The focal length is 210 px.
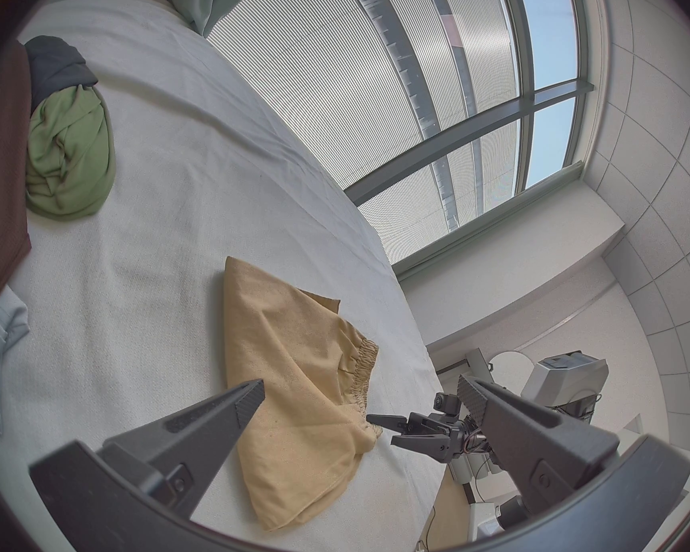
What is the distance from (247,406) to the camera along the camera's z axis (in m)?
0.078

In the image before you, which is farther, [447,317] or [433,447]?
[447,317]

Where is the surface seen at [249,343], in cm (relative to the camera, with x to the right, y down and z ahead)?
(-8.3, 5.8, 16.7)

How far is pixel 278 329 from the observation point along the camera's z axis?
0.697 ft

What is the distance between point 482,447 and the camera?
0.726ft

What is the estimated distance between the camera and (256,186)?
0.358 m

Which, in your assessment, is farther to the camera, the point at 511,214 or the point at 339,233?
the point at 511,214

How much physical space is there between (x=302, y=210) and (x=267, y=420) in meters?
0.454

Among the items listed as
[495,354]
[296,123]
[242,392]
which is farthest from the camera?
[495,354]

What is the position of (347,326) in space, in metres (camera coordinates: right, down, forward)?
(0.003, 0.079, 0.319)

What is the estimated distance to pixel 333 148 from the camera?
1155 mm

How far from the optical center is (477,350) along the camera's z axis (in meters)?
1.916

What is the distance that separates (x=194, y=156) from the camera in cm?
23.8

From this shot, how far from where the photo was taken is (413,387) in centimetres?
55.2

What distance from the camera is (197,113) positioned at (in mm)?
263

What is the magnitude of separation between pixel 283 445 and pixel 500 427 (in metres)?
0.161

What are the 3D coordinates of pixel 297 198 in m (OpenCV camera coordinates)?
(-0.124, -0.201, 0.513)

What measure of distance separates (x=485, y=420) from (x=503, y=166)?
2.250 m

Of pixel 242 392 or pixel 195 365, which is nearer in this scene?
pixel 242 392

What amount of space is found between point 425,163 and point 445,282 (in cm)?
120.3

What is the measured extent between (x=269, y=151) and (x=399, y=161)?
111.1 centimetres

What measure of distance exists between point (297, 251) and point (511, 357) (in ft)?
8.953

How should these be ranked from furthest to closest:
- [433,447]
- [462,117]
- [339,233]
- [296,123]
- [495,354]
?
[495,354] > [462,117] > [296,123] > [339,233] > [433,447]
